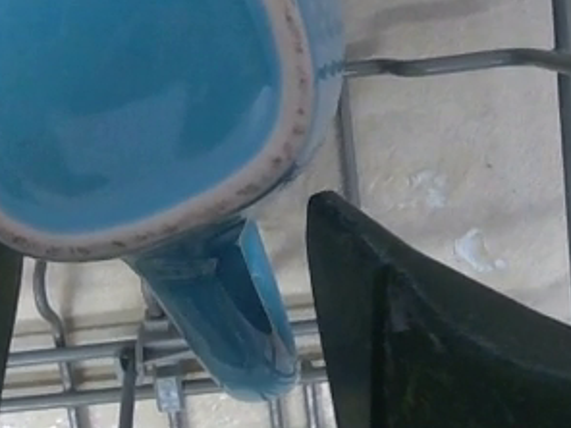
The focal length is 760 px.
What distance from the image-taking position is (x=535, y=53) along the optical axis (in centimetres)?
20.3

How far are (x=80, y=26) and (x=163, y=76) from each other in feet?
0.040

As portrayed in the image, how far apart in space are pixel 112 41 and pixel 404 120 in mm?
129

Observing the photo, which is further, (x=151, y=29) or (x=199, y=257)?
(x=199, y=257)

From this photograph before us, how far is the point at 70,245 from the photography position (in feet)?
0.319

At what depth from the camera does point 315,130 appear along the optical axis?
3.98 inches

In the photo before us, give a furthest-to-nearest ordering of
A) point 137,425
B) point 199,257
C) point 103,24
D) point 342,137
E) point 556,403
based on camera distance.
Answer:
point 137,425, point 342,137, point 199,257, point 103,24, point 556,403

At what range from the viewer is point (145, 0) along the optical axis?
0.090 meters

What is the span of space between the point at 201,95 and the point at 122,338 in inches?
5.52

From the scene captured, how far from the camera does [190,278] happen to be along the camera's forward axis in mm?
116

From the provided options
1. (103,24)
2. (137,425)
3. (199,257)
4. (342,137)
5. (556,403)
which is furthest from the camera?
(137,425)

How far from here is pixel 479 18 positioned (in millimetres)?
202

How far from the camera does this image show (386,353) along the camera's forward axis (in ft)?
0.320

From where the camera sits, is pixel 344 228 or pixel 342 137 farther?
pixel 342 137

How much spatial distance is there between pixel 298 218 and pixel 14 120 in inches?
5.03

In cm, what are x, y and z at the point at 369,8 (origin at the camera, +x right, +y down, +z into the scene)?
(2.2, -5.4, 19.9)

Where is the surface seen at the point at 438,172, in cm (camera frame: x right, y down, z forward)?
(4.1, -1.2, 21.3)

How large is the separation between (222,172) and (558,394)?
5.1 cm

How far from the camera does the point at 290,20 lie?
0.092 meters

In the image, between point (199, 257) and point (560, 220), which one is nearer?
point (199, 257)

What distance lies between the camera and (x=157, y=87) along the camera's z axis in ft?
0.305

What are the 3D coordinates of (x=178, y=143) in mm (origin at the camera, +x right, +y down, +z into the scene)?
(-14, -9, 95)
